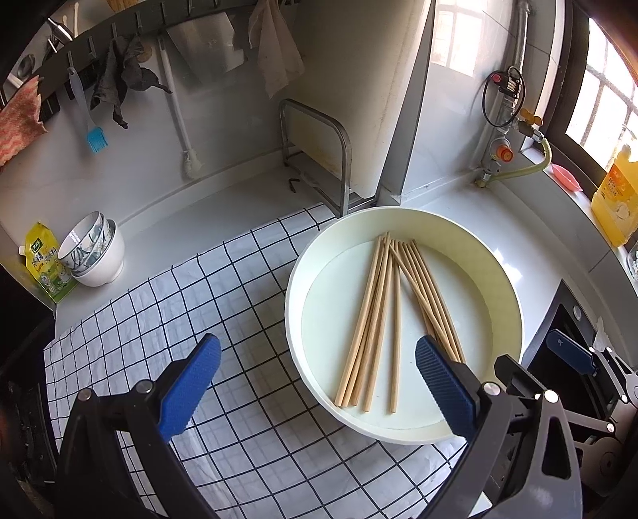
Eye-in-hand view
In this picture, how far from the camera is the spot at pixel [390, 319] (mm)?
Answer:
Somewhere near 286 mm.
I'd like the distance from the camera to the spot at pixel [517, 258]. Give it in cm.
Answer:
36.2 cm, roughly.
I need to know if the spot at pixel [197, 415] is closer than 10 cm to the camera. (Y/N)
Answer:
N
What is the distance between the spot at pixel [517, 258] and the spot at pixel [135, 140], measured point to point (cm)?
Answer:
Estimated: 74.7 cm.
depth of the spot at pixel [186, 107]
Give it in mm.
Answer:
310 mm, roughly.
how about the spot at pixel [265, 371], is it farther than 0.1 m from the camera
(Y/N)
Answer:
Y
